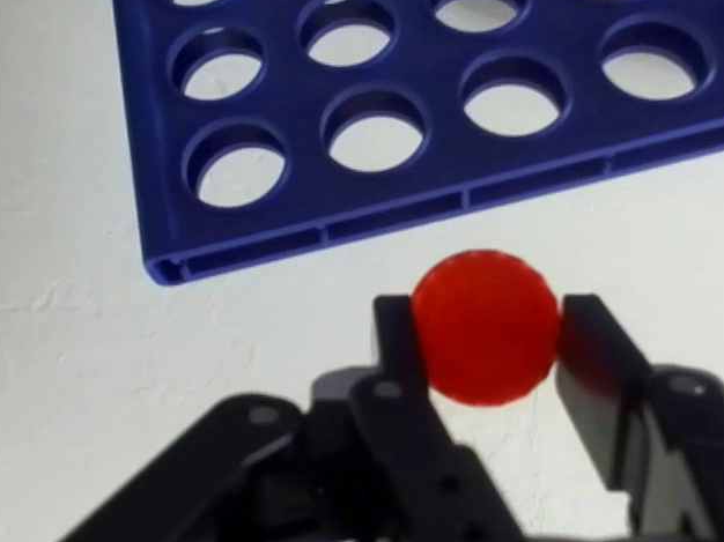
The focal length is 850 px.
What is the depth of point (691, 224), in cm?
54.9
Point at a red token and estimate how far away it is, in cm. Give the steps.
Position in the image: (486, 310)
Endpoints: (472, 251), (507, 402)
Size in pixels = √((507 − 472)² + (402 − 251)²) = 155 px
Real size ≈ 2.9 cm
Depth = focal length × real size / size in pixels = 850 × 2.9 / 155 = 15.9 cm
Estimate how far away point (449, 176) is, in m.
0.20
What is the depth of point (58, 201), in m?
0.32
